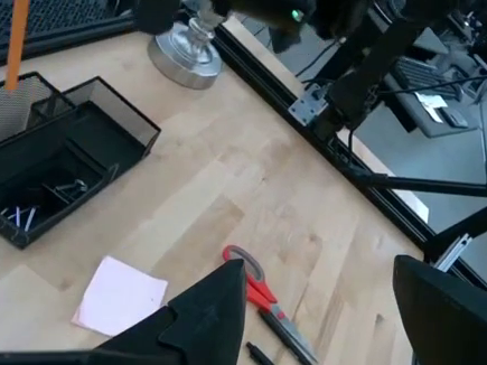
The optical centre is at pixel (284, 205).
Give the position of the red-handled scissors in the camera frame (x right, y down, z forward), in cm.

(-3.1, 12.0, 47.9)

